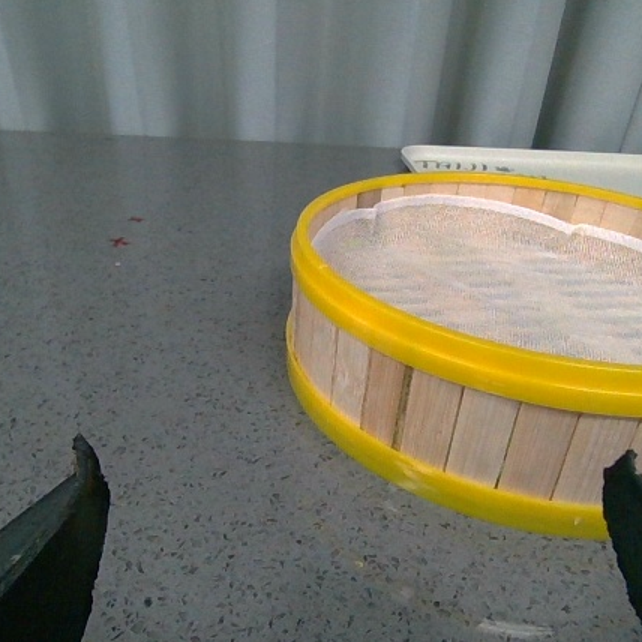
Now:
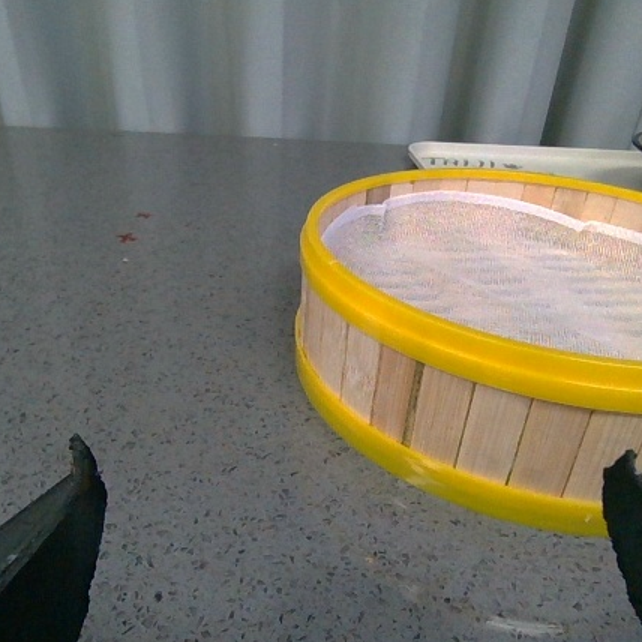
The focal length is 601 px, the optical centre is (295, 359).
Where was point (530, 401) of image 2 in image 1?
[518, 404]
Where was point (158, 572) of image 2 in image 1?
[148, 577]
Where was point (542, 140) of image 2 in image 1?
[533, 143]
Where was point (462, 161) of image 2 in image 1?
[455, 164]
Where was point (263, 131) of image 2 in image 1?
[256, 134]
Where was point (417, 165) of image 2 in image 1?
[410, 169]
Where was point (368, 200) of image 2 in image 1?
[359, 204]
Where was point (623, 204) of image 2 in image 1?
[612, 207]
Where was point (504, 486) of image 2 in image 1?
[493, 489]
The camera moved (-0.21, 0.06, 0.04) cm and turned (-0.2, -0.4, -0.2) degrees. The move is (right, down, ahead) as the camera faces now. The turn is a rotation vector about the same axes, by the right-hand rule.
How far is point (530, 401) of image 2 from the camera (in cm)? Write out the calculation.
Match in image 1: (518, 404)
Lens distortion: small
With the camera's turn undone = (518, 404) rotated by (0.2, 0.4, 0.2) degrees = (523, 403)
Disparity in x = 523 - 530 = -7 px, too small to triangulate
Estimated depth ~ 18.4 cm
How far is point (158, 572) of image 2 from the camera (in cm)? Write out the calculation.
Match in image 1: (148, 577)
Lens distortion: small
With the camera's turn undone = (148, 577) rotated by (0.2, 0.4, 0.2) degrees = (152, 574)
Disparity in x = 152 - 158 = -6 px, too small to triangulate
Estimated depth ~ 18.5 cm
